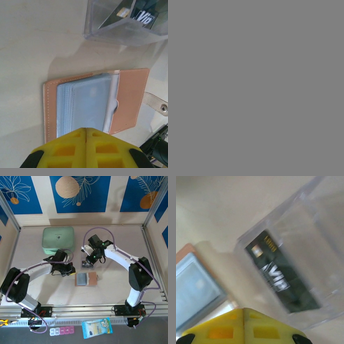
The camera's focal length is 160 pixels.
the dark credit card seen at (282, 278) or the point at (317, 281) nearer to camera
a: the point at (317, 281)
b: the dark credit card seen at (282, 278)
b
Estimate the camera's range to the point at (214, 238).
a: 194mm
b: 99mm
a
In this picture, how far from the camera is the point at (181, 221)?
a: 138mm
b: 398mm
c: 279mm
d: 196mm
d
